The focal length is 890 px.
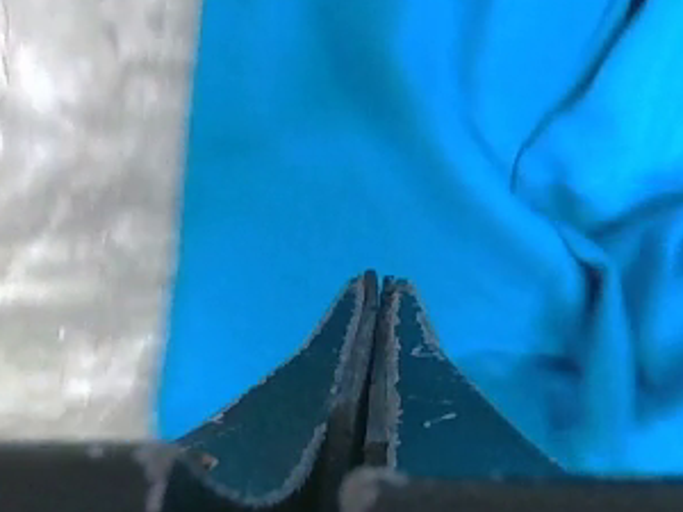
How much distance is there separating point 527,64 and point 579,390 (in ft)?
0.31

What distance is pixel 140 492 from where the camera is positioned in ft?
0.12

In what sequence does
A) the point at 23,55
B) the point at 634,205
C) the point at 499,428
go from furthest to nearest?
1. the point at 634,205
2. the point at 23,55
3. the point at 499,428

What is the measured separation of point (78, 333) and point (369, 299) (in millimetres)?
120

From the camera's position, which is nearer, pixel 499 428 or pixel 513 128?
pixel 499 428

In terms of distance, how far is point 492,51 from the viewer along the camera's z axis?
8.85 inches

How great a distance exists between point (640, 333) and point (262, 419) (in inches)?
7.32

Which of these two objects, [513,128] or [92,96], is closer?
[92,96]

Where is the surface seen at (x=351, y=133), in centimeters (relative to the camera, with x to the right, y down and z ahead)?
(0.3, -3.1, 22.2)

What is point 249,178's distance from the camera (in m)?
0.22

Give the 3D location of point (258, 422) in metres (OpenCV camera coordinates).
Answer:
(-0.008, 0.016, 0.088)

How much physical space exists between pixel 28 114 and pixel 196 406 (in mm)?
94

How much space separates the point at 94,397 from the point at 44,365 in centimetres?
1.7

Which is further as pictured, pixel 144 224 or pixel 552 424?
pixel 552 424

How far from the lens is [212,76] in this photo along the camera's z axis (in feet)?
0.67

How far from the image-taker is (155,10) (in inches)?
7.59

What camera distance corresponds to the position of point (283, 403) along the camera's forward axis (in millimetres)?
93

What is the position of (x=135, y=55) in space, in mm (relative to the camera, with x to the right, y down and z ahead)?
(-45, -44, 197)

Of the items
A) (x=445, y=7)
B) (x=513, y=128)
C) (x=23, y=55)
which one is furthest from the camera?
(x=513, y=128)

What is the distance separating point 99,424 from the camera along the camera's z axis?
24.7 cm

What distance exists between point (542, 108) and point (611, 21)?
0.03 metres

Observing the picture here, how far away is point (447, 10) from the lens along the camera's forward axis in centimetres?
21.4

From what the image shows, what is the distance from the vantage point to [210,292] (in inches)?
9.21
